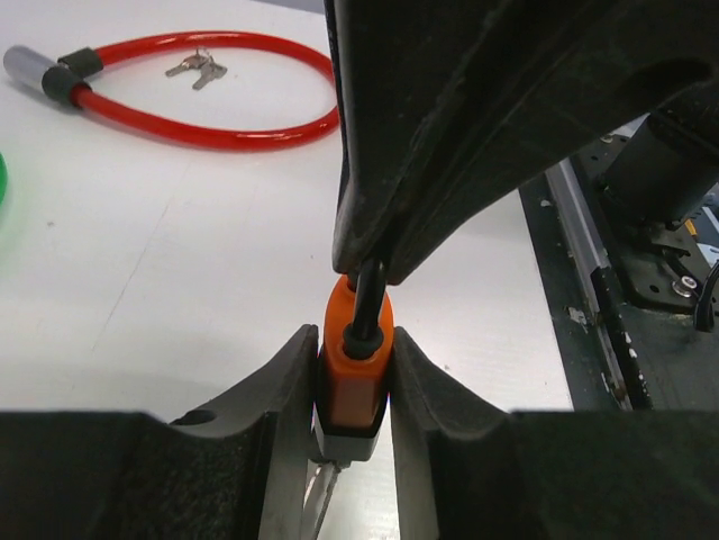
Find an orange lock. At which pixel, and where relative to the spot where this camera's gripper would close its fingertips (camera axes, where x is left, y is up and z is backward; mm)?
(355,377), offset (-2, -7, 37)

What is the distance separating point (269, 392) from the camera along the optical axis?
0.284 feet

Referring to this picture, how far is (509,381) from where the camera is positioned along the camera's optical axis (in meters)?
0.23

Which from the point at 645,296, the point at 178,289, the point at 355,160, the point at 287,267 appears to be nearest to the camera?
the point at 355,160

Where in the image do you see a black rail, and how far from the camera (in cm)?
[585,270], 30.8 cm

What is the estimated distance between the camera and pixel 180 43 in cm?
37.3

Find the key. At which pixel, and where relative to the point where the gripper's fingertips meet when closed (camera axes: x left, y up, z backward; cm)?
[319,496], offset (1.3, -6.7, -2.0)

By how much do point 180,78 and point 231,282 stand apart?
0.22m

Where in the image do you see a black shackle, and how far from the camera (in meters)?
(367,298), 0.102 meters

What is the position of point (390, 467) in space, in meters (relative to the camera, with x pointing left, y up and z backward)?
(-0.012, -0.084, -0.191)

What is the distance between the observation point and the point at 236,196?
0.28 metres

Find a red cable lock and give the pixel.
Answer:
[202, 133]

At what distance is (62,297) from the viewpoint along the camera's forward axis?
0.703 feet

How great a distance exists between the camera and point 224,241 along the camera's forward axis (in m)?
0.25

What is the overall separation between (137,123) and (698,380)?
0.38m

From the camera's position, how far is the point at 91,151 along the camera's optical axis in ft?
0.93

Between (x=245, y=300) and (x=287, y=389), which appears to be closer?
(x=287, y=389)

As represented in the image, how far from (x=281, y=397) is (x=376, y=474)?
0.12m

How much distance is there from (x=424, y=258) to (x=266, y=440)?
5.2 centimetres

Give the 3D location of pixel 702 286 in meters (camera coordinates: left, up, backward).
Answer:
(-0.225, -0.006, -0.285)

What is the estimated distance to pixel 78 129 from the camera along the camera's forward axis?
29.3cm

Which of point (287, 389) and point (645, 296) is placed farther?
point (645, 296)
